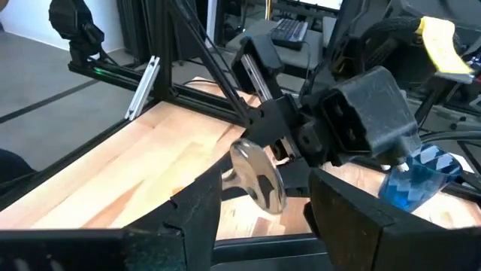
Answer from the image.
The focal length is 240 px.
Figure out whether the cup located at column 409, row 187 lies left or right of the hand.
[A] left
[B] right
[B] right
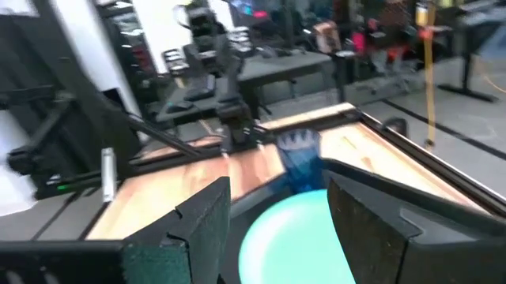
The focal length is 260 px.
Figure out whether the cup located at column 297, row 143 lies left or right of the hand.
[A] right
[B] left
[A] right
